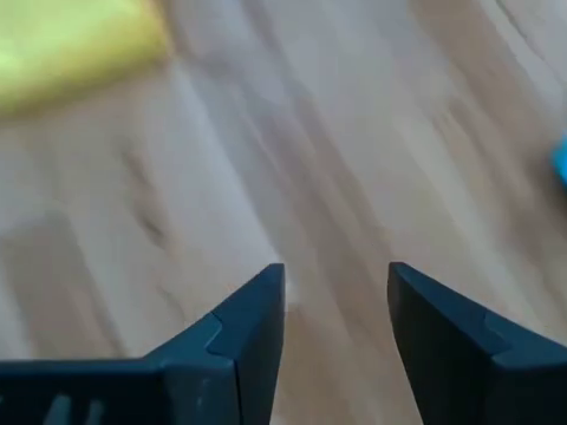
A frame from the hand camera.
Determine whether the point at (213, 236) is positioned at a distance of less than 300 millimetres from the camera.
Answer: Yes
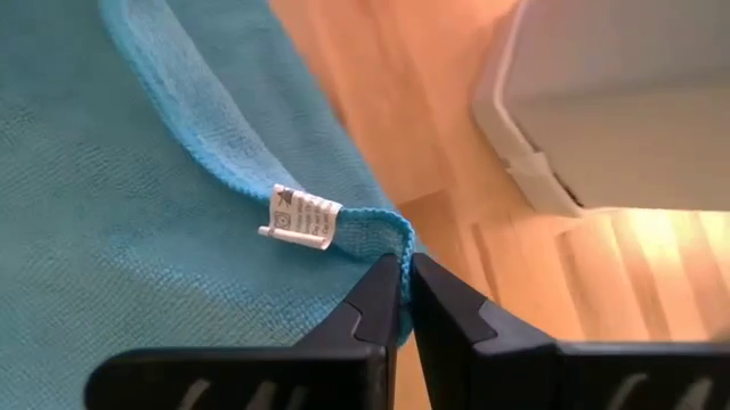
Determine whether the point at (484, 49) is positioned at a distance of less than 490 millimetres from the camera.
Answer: Yes
